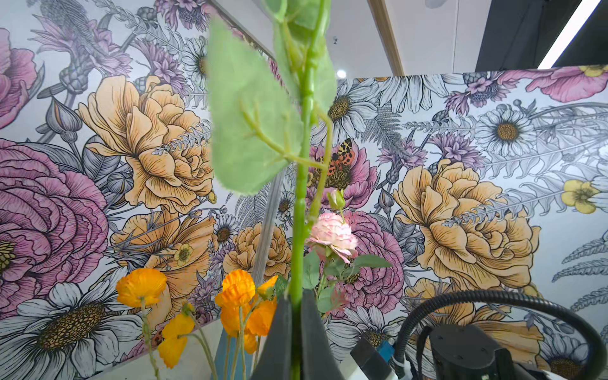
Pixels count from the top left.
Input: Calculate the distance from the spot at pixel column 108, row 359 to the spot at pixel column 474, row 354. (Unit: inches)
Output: Approximately 31.1 in.
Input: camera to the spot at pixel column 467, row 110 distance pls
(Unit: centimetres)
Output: That's 60.0 cm.
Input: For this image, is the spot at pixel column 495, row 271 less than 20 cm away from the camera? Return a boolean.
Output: False
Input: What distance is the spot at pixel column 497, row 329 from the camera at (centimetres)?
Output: Close to 52.3 cm.
